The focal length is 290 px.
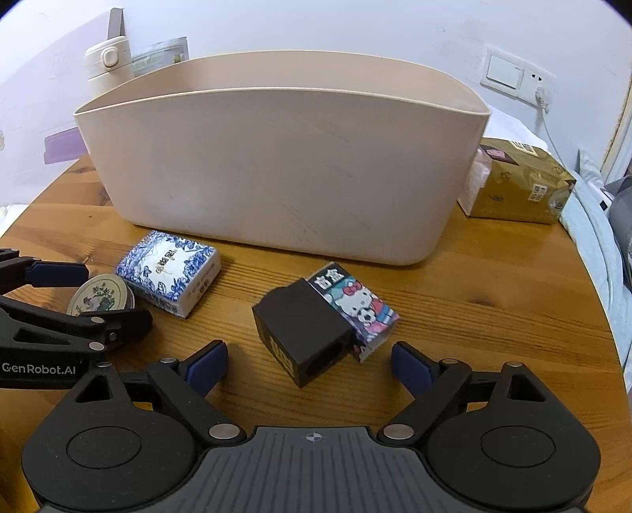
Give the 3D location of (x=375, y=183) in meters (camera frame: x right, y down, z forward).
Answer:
(0.032, -0.048, 0.143)

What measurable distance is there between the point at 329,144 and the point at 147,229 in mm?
184

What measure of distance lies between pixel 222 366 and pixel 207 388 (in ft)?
0.061

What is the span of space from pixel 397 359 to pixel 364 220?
7.9 cm

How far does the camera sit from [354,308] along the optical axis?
151mm

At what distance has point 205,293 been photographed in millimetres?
186

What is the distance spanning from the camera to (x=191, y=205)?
183 mm

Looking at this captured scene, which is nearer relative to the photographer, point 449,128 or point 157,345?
point 449,128

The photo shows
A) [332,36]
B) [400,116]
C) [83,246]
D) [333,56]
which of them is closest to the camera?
[400,116]

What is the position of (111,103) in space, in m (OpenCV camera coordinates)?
(-0.181, -0.157, 0.184)

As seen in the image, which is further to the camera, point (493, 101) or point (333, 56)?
point (493, 101)

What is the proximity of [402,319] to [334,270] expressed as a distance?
53 millimetres

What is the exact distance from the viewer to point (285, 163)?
14.2 cm

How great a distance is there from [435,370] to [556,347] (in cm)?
14.8

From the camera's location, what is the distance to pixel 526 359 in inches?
6.07

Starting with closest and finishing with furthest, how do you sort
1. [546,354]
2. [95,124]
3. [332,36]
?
1. [95,124]
2. [546,354]
3. [332,36]

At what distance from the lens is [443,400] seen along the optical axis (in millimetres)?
68

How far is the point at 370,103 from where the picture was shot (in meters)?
0.108

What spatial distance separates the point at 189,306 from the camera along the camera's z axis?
6.74 inches

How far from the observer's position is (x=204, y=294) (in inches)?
7.30

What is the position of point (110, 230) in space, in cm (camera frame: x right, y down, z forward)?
(-19.1, -4.5, 23.0)

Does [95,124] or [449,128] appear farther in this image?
[95,124]

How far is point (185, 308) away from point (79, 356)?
8.4 cm
